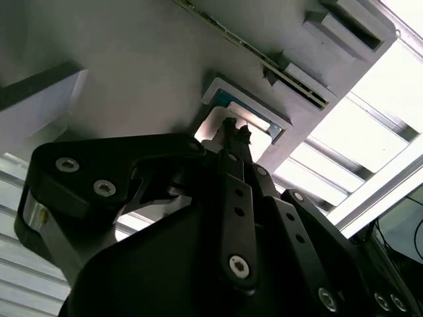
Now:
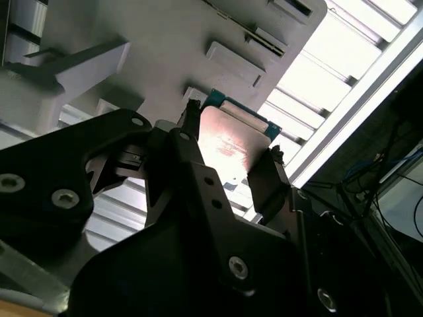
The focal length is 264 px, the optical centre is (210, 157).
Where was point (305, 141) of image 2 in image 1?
[334, 207]
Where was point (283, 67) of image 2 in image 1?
[316, 116]
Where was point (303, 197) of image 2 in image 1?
on the gripper
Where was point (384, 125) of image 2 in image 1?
hidden
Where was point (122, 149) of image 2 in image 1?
on the gripper
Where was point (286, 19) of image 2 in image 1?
[329, 48]
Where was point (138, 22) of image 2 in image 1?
[99, 41]
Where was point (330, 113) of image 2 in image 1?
[372, 174]
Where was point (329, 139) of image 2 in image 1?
[366, 206]
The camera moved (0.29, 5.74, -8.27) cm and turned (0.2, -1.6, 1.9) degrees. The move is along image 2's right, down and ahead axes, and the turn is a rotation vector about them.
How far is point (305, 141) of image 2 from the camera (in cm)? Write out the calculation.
In image 1: (334, 207)
Lens distortion: small
Corrected for the turn = (334, 207) rotated by (-0.2, 1.6, -1.9) degrees = (345, 204)
Disparity in y = 204 - 141 = 63 px
Pixels from centre = 204 - 157 = 47 px
Depth = (focal length · move down - pixels from centre · move ahead) / disparity = (264 · 5.74 - 47 · (-8.27)) / 63 = (1515.36 - (-388.69)) / 63 = 1904.05 / 63 = 30.2 cm
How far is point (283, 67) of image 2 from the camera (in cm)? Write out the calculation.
In image 1: (316, 116)
Lens distortion: small
Corrected for the turn = (316, 116) rotated by (-0.2, 1.6, -1.9) degrees = (323, 113)
Disparity in y = 113 - 67 = 46 px
Pixels from centre = 113 - 157 = -44 px
Depth = (focal length · move down - pixels from centre · move ahead) / disparity = (264 · 5.74 - (-44) · (-8.27)) / 46 = (1515.36 - 363.88) / 46 = 1151.48 / 46 = 25.0 cm
